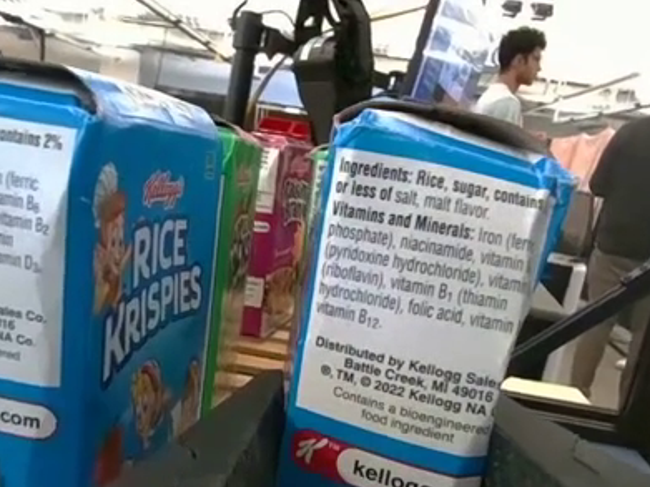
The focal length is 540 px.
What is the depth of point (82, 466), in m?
0.093
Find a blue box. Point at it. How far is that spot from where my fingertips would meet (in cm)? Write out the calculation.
Where the fingertips would meet: pixel (362, 393), depth ≈ 11.0 cm
Blue box: pixel (423, 354), depth ≈ 7.9 cm
Forward = object depth - fingertip depth = 7.9 - 11.0 = -3.1 cm
Right of the fingertips ≈ 0.6 cm
Down from the fingertips ≈ -1.1 cm
Total distance = sqrt(forward^2 + right^2 + down^2) = sqrt((-3.1)^2 + 0.6^2 + (-1.1)^2) = 3.3 cm
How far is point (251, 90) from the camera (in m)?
1.162
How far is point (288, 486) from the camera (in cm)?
8.7
